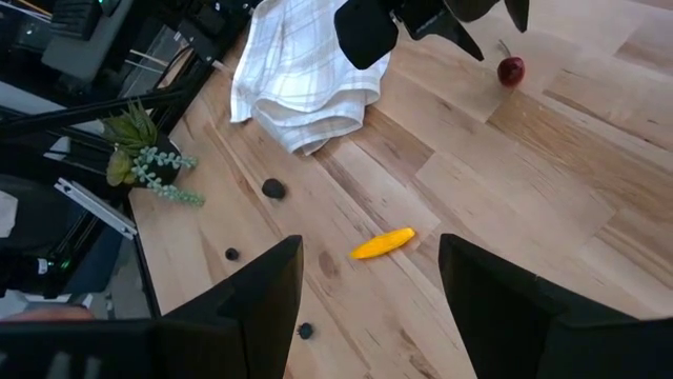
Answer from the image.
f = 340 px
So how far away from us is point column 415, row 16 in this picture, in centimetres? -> 23.0 centimetres
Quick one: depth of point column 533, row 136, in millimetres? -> 272 millimetres
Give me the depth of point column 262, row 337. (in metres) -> 0.068 metres
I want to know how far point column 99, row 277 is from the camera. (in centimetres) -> 135.7 centimetres
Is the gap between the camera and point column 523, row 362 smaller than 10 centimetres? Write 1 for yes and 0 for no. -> 1
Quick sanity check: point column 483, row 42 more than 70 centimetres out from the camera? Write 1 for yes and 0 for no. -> 0
